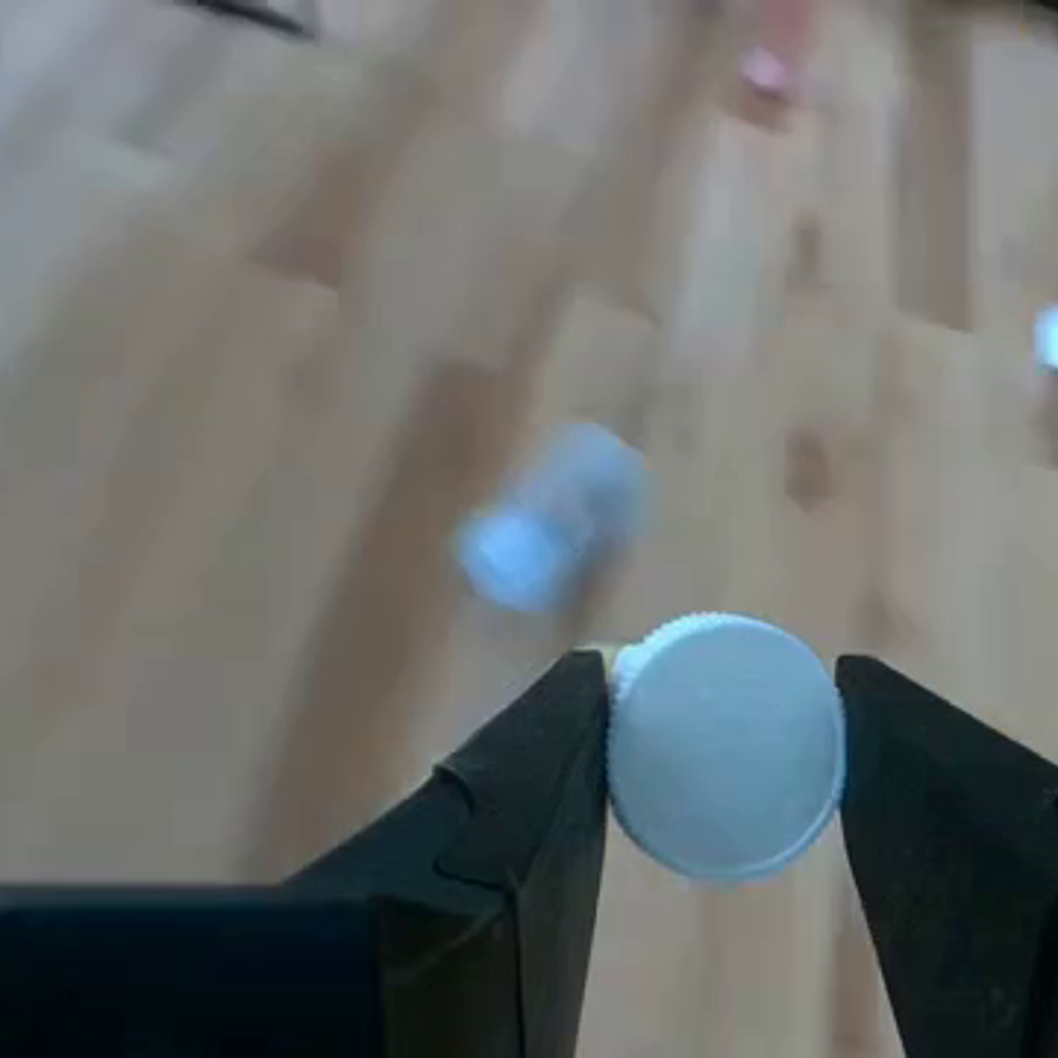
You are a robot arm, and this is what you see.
Input: will need to grip the white cap at (x=724, y=753), how wide is it
I need it in inches.
Output: ~1 in
Input: What's the z-distance of the white cap at (x=724, y=753) from the camera? I need it in inches.
Output: ~4 in
